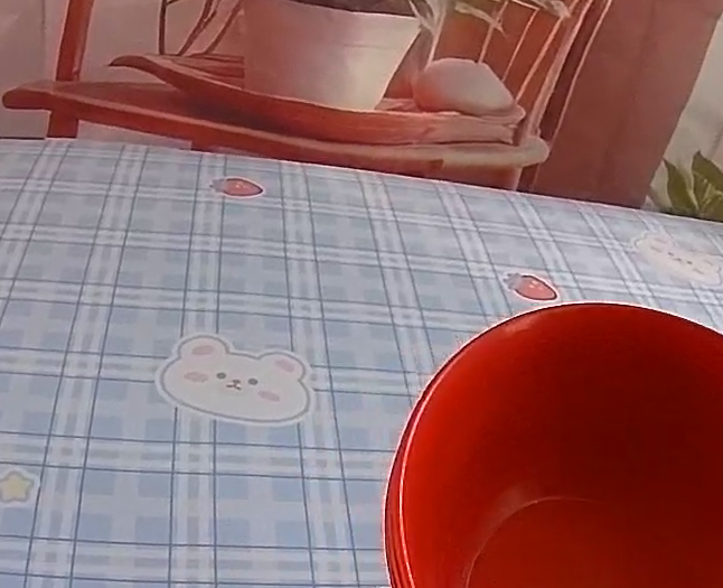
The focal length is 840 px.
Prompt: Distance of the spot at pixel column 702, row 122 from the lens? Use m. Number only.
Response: 0.740

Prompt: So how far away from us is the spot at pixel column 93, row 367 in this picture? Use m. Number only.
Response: 0.358

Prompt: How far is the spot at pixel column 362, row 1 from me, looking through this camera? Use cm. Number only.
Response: 63.6

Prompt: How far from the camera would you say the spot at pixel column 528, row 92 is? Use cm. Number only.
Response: 71.0

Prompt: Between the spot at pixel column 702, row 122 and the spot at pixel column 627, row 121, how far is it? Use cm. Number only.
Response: 7.7

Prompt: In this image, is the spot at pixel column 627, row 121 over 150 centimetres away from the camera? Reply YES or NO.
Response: NO

